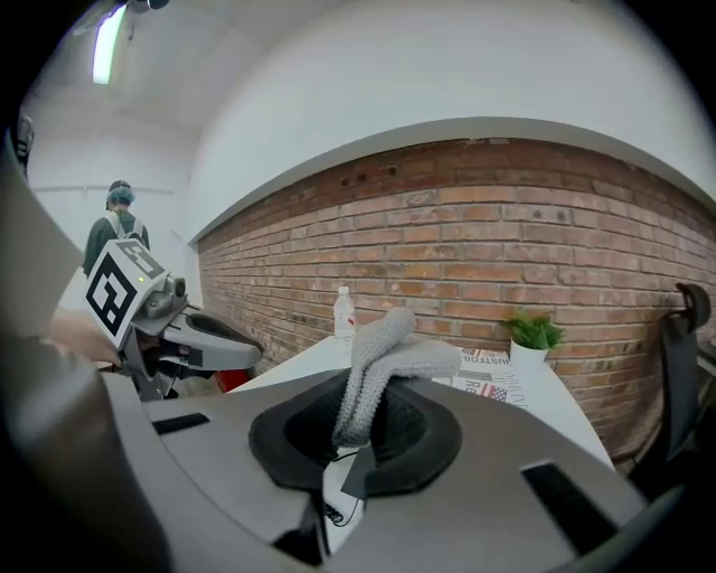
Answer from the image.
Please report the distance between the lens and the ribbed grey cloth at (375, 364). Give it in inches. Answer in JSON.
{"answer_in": 3.5}
